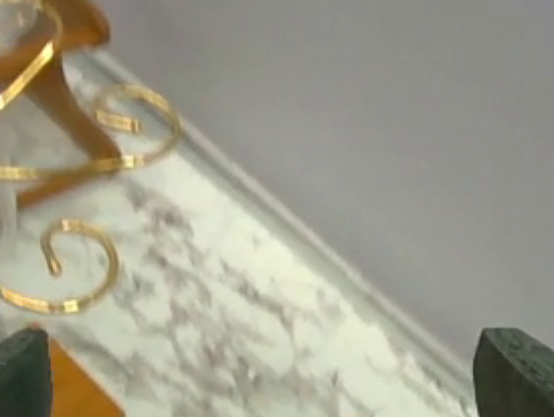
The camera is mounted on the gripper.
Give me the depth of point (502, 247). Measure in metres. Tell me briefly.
Around 0.720 m.
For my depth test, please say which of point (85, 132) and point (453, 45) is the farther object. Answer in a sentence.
The farther one is point (85, 132).
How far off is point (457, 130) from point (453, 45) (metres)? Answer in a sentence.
I get 0.076 m.
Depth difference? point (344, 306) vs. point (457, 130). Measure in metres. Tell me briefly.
Close to 0.117 m.
